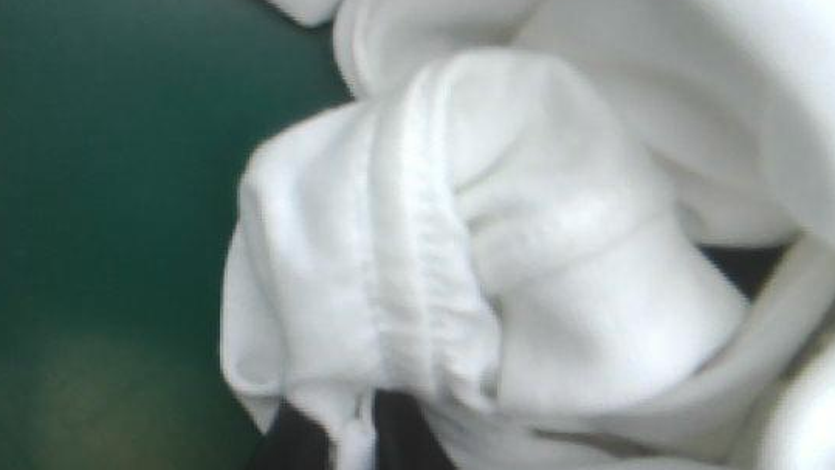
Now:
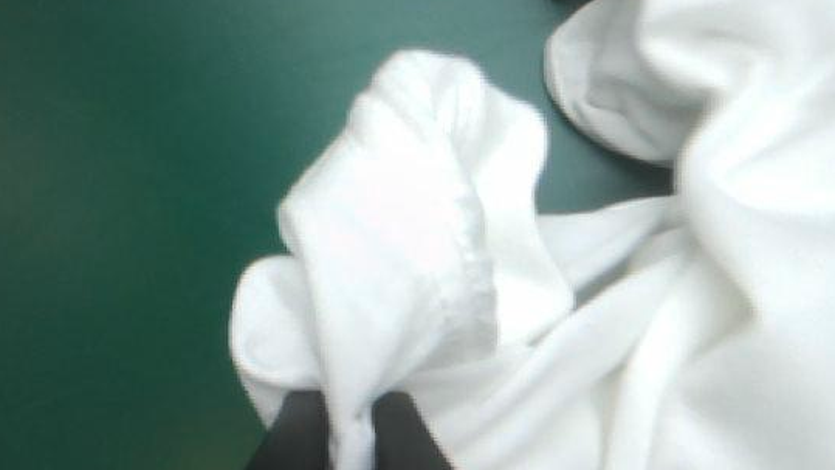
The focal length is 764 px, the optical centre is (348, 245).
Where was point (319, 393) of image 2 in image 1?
moved
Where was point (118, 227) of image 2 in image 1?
out of view
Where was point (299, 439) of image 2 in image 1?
on the gripper
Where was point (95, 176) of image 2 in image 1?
out of view
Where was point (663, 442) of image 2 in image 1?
out of view
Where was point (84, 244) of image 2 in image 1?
out of view
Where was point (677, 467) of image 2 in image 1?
out of view
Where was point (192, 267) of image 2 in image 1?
out of view
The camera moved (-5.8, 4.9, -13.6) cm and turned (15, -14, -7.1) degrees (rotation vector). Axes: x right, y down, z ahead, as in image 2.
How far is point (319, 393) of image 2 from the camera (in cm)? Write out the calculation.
Match in image 1: it moved, so can't triangulate
Estimated depth ≈ 11.5 cm
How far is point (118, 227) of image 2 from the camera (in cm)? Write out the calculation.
Match in image 1: out of view, so can't triangulate
Estimated depth ≈ 27.0 cm
